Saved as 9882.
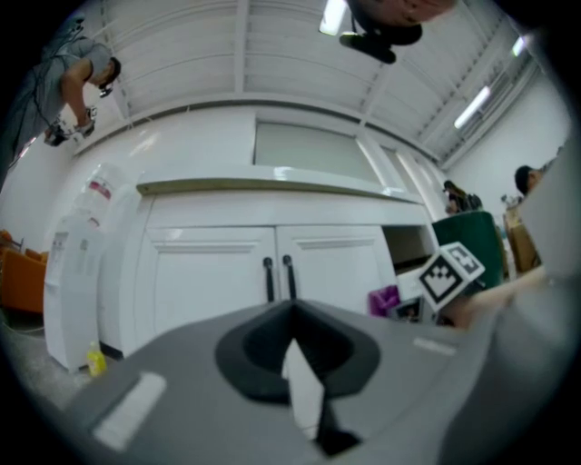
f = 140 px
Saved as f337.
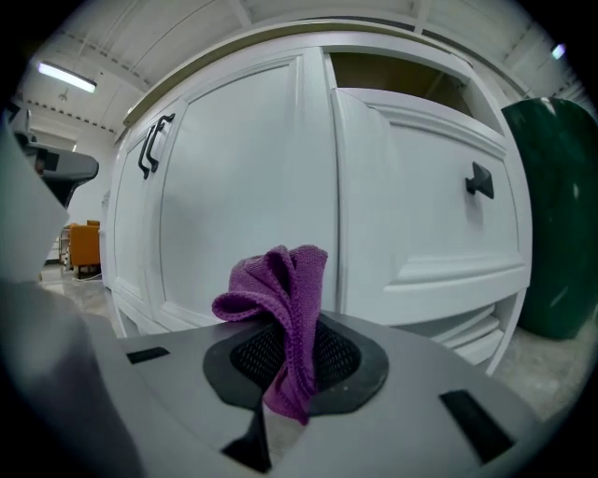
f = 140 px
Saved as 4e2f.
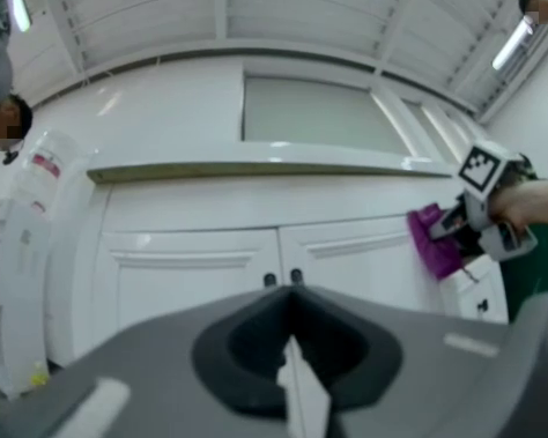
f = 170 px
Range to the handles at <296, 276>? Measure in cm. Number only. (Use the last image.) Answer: 23.4
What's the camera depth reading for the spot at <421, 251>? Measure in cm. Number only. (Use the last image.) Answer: 25.9
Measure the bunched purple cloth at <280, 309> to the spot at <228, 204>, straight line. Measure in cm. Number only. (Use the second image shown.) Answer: 11.3
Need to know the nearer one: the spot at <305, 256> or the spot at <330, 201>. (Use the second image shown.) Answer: spot at <305, 256>
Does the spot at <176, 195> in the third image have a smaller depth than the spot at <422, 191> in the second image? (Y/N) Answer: N
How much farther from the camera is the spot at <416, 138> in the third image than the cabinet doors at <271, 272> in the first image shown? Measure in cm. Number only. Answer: 99.8
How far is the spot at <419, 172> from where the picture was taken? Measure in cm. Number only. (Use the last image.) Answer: 33.0
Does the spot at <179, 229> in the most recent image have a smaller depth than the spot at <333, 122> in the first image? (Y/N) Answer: Y
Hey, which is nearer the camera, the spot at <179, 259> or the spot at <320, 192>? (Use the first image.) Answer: spot at <179, 259>
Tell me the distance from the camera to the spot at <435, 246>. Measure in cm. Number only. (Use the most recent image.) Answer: 23.6
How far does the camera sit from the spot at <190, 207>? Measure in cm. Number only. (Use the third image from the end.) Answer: 25.4
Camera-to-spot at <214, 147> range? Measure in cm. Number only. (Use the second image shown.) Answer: 13.7
